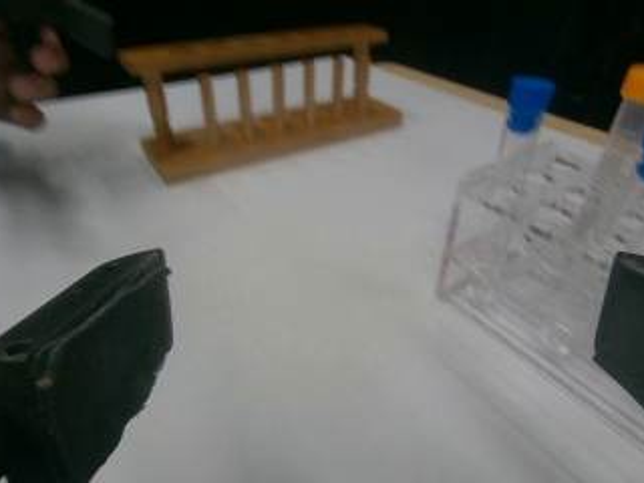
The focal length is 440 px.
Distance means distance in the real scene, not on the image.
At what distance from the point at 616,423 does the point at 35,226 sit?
0.35m

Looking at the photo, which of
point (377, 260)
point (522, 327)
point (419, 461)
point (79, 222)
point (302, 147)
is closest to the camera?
point (419, 461)

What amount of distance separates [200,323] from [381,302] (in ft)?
0.31

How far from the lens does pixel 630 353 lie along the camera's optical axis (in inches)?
3.01

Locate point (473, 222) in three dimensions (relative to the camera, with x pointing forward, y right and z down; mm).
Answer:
(303, 107, -13)

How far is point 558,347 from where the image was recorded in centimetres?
19.6

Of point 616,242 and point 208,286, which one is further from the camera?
point 208,286

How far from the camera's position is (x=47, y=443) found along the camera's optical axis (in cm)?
5.7

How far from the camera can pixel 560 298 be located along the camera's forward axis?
18.7cm

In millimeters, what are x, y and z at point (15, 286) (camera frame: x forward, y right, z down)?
(246, -170, 25)

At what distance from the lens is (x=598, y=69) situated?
1429mm

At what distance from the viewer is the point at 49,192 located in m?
0.33

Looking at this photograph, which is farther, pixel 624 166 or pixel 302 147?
pixel 302 147

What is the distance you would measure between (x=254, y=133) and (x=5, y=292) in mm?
216

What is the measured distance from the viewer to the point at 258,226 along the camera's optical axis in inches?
11.68

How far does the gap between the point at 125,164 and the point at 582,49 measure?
1.58 m

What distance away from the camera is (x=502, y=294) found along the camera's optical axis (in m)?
0.22

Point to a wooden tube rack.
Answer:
[264, 95]

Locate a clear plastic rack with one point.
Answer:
(556,302)
